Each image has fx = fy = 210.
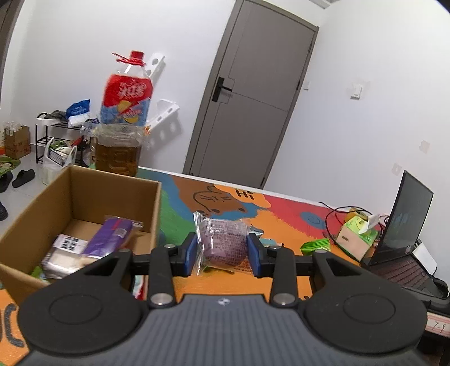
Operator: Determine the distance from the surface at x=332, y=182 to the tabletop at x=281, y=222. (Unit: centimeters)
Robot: approx. 95.2 cm
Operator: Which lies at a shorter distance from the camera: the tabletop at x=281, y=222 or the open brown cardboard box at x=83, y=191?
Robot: the open brown cardboard box
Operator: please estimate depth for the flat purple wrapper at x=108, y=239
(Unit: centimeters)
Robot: approx. 22.5 cm
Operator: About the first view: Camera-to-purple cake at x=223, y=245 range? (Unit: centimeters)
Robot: approx. 13.7 cm
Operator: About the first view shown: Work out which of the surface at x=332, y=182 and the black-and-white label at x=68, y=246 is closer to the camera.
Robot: the black-and-white label at x=68, y=246
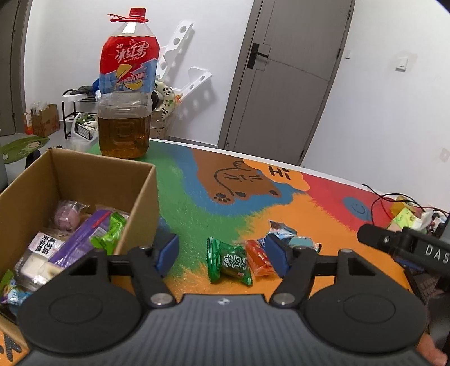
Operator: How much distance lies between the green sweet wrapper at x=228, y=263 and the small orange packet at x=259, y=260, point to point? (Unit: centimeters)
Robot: approx. 4.3 cm
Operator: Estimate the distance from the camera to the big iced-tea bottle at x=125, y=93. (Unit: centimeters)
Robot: approx. 30.3 cm
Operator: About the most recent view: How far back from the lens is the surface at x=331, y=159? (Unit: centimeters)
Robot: approx. 149.5 cm
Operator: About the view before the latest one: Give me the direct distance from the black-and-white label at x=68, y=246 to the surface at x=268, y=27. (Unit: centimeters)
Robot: approx. 211.6 cm
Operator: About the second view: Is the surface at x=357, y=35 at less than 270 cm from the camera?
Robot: yes
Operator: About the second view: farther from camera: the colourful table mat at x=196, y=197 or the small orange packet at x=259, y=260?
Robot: the colourful table mat
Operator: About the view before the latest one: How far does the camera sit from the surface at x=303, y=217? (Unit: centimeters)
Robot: approx. 56.9 cm
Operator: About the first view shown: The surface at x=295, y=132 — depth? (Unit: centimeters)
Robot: approx. 180.7 cm
